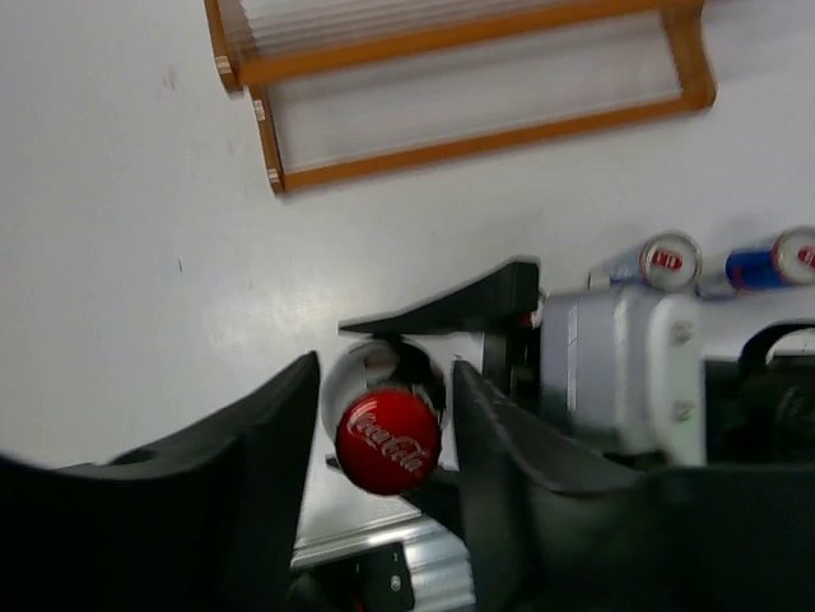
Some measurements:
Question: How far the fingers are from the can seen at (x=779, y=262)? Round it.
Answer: Approximately 43 cm.

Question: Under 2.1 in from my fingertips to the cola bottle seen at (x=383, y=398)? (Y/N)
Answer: Y.

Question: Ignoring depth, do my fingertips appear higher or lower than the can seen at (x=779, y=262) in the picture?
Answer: Lower.

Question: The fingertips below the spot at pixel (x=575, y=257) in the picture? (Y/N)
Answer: Y.

